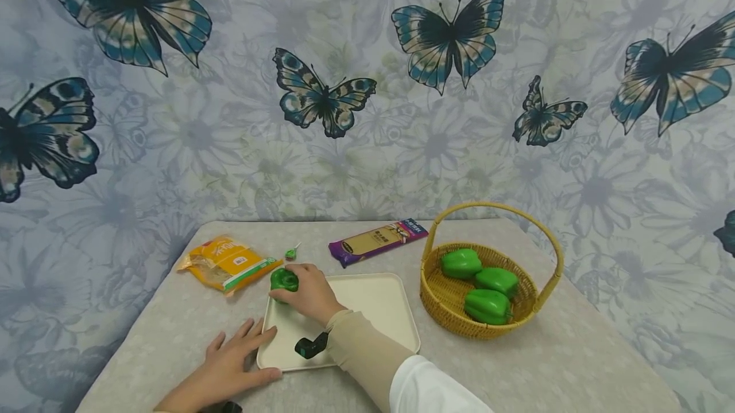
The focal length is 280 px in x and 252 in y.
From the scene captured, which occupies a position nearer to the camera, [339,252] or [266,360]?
[266,360]

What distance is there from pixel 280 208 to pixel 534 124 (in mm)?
783

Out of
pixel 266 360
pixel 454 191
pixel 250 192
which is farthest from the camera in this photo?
pixel 454 191

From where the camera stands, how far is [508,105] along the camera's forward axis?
0.699 meters

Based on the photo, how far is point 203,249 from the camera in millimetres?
666

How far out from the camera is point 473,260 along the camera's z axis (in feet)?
2.166

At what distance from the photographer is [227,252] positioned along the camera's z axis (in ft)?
2.114

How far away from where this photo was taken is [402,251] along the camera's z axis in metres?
0.763

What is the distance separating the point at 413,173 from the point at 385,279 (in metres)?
0.348

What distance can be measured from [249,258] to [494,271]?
574mm

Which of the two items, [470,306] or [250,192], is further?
[250,192]

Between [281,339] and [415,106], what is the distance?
637 millimetres

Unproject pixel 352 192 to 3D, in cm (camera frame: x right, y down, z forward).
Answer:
(-6.8, -4.0, 82.1)

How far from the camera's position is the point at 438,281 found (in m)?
0.678

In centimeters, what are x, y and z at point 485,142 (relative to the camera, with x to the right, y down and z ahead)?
(30.3, -19.2, 76.1)

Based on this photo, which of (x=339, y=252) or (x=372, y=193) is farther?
(x=372, y=193)

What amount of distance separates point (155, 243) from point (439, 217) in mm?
634

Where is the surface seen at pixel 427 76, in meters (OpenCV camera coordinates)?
(0.119, -0.331, 0.637)

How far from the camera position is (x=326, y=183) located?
0.794 meters

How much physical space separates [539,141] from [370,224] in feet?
1.892

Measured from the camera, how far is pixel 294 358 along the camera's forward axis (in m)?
0.489

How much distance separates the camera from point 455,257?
68.1 centimetres

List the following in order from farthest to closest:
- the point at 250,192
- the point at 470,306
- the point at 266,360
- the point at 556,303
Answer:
the point at 250,192, the point at 556,303, the point at 470,306, the point at 266,360
